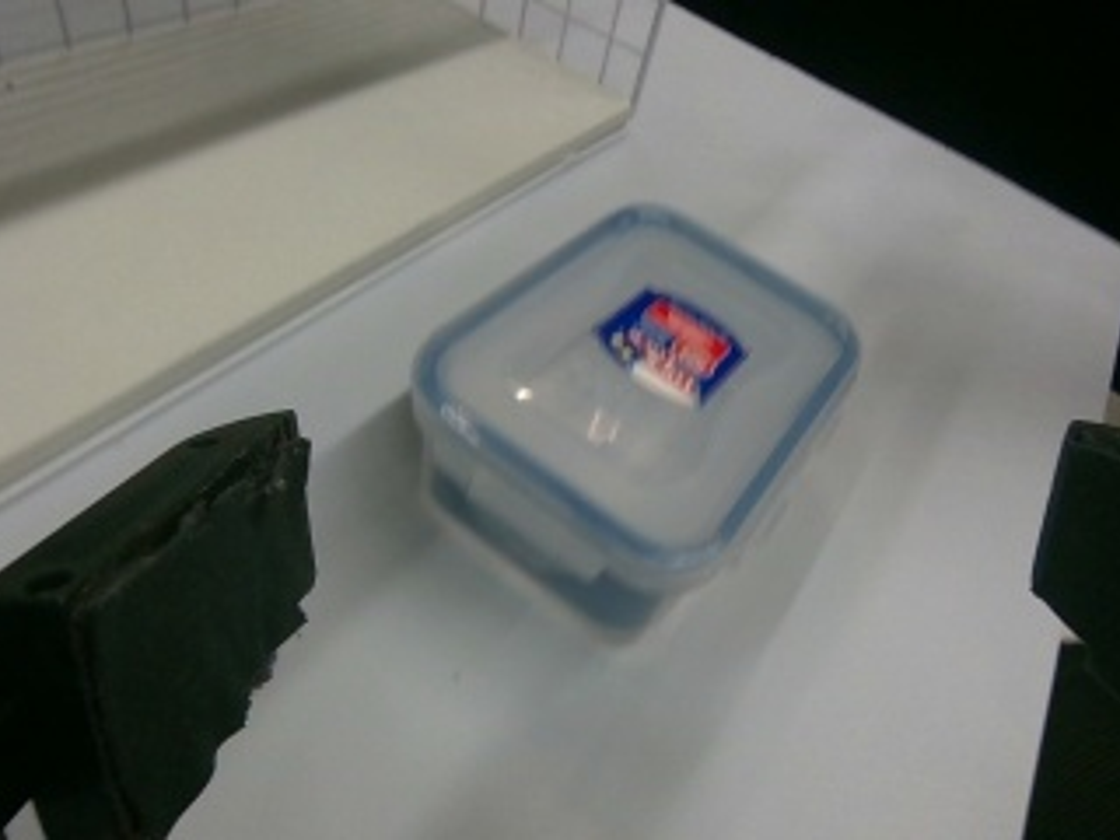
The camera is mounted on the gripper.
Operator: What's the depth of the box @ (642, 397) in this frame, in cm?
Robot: 19.7 centimeters.
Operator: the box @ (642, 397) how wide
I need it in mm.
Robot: 95 millimeters.
